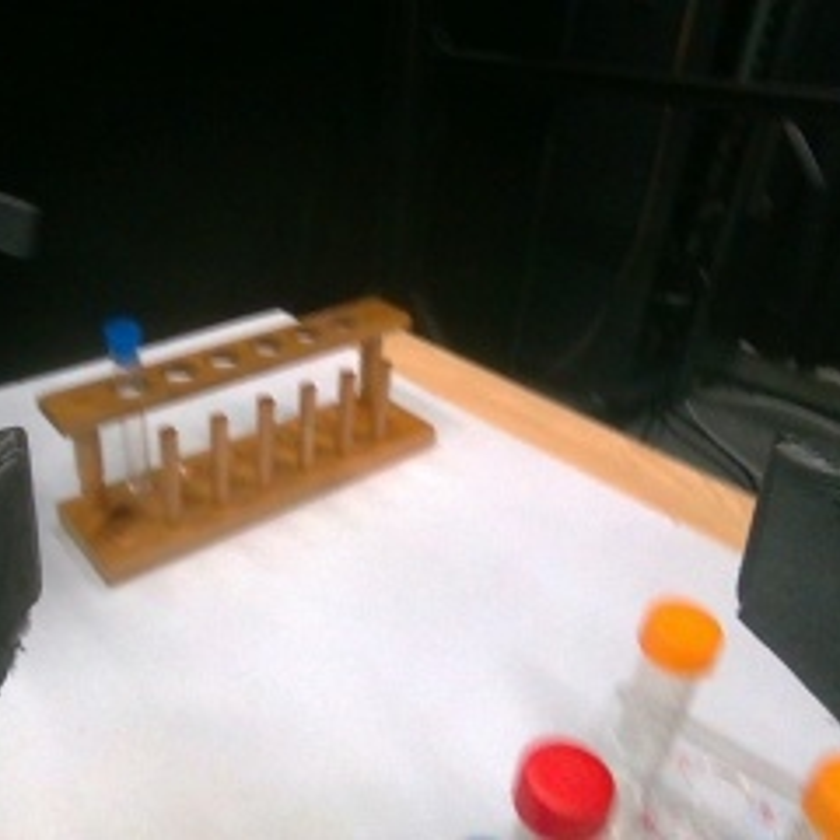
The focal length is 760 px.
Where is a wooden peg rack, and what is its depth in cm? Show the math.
Location: (222, 488)
Edge pixels: (213, 348), (263, 515)
Size in the image = √((263 − 213)² + (515 − 348)²) = 174 px
True size ≈ 10.1 cm
Distance = focal length × true size ÷ size in the image = 760 × 10.1 ÷ 174 = 44.1 cm
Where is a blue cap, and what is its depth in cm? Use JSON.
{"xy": [124, 330], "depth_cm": 37.8}
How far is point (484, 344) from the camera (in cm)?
169.3
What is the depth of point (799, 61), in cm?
149.8
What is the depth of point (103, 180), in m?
1.181
